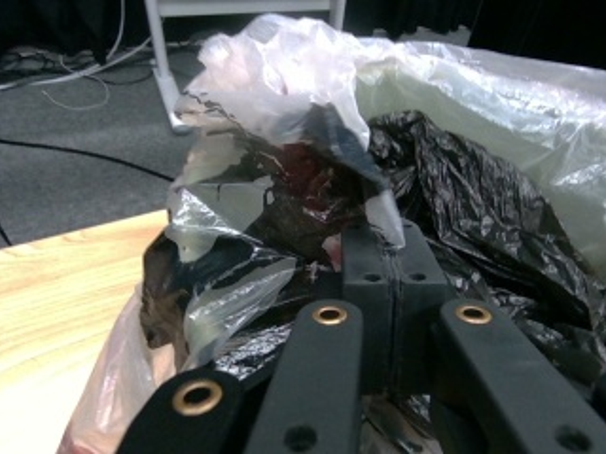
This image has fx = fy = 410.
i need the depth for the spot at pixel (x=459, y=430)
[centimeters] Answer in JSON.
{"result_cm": 6.6}

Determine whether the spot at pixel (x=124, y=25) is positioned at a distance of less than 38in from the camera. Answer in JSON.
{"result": false}

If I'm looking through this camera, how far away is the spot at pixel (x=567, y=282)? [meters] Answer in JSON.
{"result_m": 0.132}

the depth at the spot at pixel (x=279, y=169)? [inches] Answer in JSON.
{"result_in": 4.9}

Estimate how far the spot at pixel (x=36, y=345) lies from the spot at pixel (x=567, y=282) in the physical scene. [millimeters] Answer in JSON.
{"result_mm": 331}

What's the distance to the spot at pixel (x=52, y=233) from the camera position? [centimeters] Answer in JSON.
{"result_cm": 115.0}

